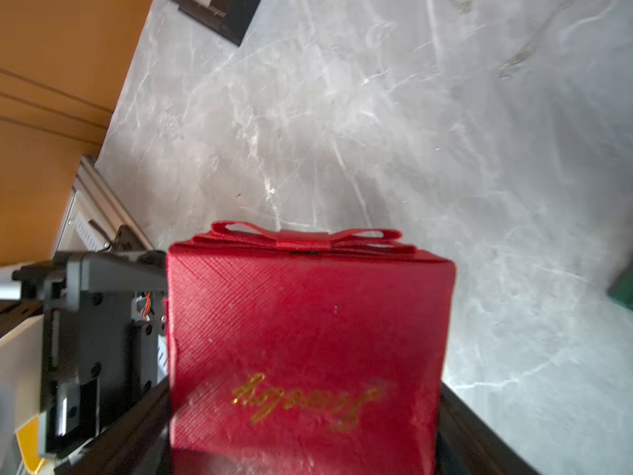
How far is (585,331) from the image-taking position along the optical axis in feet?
0.690

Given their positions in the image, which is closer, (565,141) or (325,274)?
(325,274)

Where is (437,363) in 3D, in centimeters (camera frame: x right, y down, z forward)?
(3.3, 3.2, 7.7)

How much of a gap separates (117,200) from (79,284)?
41.3cm

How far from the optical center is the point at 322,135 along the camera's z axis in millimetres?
298

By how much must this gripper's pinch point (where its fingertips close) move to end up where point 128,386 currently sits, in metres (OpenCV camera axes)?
(-0.131, 0.051, 0.090)

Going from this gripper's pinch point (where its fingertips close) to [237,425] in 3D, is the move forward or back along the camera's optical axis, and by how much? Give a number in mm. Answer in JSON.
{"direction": "back", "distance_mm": 19}

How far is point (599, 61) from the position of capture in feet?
0.677

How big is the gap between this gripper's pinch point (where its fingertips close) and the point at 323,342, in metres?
0.031

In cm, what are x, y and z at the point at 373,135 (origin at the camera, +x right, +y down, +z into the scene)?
(5.7, -9.8, 27.5)

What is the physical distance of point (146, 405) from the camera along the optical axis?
7.4 cm

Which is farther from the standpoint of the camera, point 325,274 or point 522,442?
point 522,442

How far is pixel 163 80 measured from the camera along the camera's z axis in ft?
1.370

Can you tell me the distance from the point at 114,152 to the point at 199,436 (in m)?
0.566

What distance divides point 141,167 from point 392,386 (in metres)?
0.510

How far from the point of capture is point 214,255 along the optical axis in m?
0.072

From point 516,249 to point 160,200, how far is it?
46.4 cm

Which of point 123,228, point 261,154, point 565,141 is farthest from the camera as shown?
point 123,228

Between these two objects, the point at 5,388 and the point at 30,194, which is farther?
the point at 30,194

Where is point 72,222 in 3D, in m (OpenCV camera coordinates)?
(-0.526, -0.030, 0.539)

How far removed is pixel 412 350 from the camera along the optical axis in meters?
0.076

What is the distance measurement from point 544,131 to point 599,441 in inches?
8.51

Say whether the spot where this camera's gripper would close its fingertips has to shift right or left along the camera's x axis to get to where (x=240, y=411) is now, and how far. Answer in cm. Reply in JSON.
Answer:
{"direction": "left", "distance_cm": 1.7}

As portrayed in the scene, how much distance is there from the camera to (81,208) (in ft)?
1.729

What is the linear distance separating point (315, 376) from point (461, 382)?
0.224m

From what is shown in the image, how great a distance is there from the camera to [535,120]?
0.222 m

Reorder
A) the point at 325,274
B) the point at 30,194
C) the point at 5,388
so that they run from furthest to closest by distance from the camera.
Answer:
1. the point at 30,194
2. the point at 5,388
3. the point at 325,274
